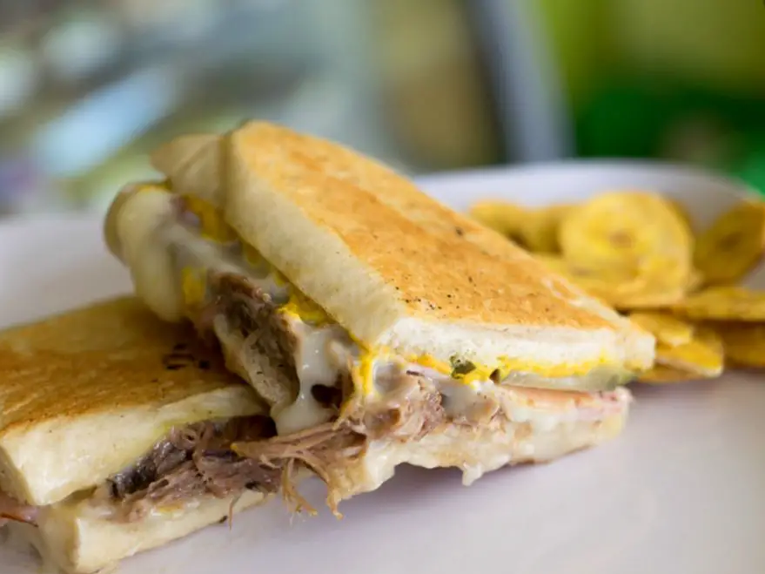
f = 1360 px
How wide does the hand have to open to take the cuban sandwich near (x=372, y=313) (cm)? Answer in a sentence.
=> To fit around the cuban sandwich near (x=372, y=313), the fingers should spread 6.8 centimeters.
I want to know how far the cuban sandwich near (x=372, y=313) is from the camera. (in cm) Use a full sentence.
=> The camera's distance to the cuban sandwich near (x=372, y=313) comes out to 28.5 centimeters.
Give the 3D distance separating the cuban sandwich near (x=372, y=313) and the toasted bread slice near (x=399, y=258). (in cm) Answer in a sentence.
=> The actual distance between the cuban sandwich near (x=372, y=313) and the toasted bread slice near (x=399, y=258) is close to 2.3 centimeters.
